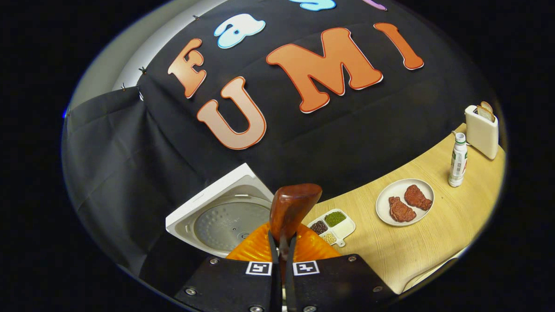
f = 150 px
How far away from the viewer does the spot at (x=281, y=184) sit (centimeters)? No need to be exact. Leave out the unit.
74
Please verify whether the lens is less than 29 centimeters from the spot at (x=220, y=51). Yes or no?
No.
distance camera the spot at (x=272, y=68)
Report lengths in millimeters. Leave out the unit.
475
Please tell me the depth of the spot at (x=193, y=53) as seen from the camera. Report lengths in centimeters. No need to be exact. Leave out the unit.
48
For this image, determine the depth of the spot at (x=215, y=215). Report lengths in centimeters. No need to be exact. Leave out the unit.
22
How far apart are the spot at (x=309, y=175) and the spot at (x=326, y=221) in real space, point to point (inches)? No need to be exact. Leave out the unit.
10
